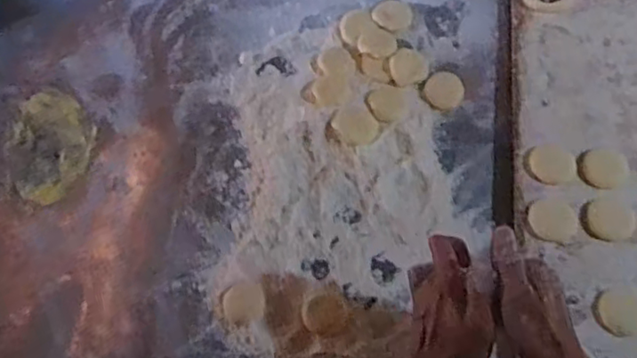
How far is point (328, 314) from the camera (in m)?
0.723
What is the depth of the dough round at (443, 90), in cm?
82.4
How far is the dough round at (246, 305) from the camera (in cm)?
71.0
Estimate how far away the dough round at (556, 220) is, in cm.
72.4
